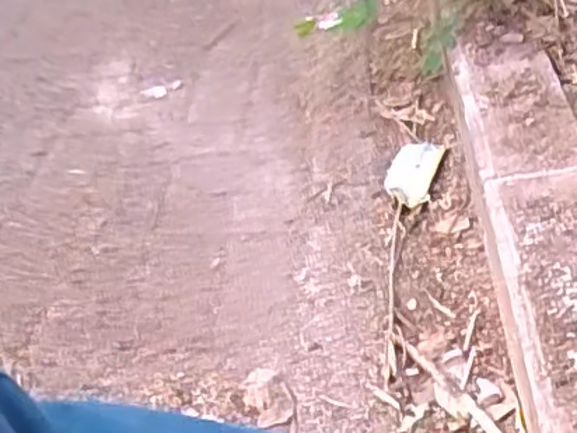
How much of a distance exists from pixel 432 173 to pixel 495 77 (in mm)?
173

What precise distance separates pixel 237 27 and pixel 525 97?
907 mm

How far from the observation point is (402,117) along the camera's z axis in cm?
134.4

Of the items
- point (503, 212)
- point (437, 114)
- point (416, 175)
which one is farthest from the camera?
point (437, 114)

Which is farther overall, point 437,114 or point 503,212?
point 437,114

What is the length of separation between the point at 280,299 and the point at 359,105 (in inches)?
19.60

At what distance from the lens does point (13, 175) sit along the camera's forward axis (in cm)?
144.4

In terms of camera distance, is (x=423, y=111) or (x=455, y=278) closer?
(x=455, y=278)

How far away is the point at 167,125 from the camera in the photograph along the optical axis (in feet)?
4.98

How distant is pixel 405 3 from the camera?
179.6 centimetres

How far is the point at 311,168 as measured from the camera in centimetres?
127.9

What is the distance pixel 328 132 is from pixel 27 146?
576 mm

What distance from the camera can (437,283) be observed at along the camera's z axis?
0.99 meters

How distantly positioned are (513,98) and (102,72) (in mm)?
976

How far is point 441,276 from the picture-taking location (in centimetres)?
99.8

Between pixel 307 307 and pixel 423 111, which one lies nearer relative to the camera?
pixel 307 307

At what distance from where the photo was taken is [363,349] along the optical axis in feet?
3.03

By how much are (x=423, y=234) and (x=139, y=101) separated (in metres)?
0.75

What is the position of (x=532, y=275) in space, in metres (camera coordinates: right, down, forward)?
(0.259, 0.062, 0.795)

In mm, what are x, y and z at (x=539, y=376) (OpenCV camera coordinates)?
(232, 147, 689)

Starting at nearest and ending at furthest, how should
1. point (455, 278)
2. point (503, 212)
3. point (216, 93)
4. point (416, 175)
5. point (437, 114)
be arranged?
1. point (503, 212)
2. point (455, 278)
3. point (416, 175)
4. point (437, 114)
5. point (216, 93)

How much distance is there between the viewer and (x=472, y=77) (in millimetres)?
1186

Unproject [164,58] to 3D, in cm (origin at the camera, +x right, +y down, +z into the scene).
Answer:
(-24.5, -32.9, 173.9)
